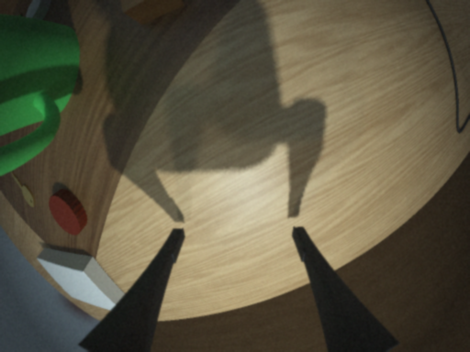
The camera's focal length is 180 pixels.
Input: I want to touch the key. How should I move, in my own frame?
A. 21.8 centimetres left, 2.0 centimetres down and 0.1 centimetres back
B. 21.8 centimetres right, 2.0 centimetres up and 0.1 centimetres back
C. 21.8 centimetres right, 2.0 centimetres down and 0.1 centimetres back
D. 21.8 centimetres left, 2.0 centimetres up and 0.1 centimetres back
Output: D.
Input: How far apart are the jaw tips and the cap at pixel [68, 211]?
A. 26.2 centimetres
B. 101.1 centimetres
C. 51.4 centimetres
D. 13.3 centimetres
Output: D.
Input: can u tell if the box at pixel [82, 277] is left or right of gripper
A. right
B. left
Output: B.
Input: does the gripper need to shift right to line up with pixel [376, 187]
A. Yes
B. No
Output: A.
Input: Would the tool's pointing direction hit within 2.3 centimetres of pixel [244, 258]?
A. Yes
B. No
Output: B.
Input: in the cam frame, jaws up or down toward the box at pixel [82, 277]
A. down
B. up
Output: A.
